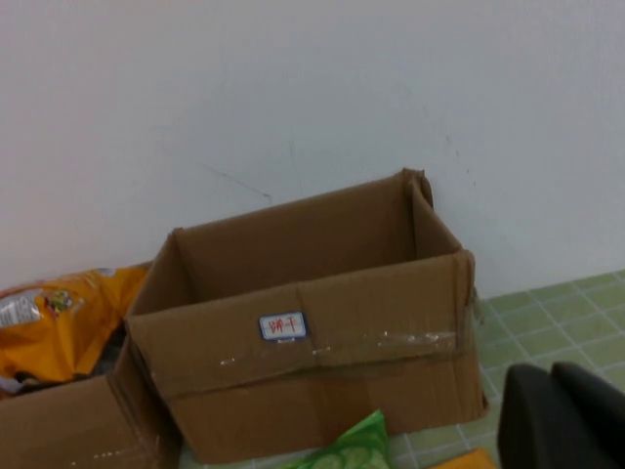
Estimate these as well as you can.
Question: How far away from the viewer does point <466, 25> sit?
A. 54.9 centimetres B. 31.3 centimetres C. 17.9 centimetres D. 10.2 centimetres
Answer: A

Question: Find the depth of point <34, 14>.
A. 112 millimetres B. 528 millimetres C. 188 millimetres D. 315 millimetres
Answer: B

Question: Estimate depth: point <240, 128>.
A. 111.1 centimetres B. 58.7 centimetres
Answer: B

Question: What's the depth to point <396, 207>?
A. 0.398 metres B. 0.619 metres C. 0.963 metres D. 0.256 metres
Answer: B

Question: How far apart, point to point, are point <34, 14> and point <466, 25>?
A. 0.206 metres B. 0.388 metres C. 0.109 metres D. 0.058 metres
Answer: B

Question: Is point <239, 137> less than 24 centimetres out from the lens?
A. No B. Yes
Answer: A

